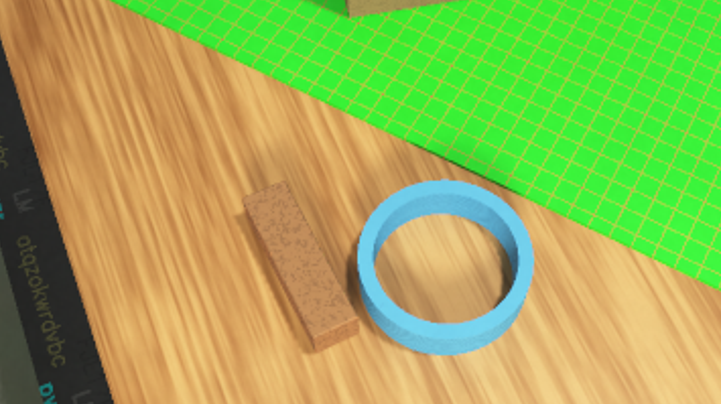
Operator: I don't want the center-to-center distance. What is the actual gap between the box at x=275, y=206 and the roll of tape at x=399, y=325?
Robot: 0.9 centimeters
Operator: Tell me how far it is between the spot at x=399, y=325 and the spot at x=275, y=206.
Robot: 9.4 centimeters
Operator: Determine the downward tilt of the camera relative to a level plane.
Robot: 61°
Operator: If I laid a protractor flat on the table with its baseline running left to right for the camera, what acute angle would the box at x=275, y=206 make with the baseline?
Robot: 64°
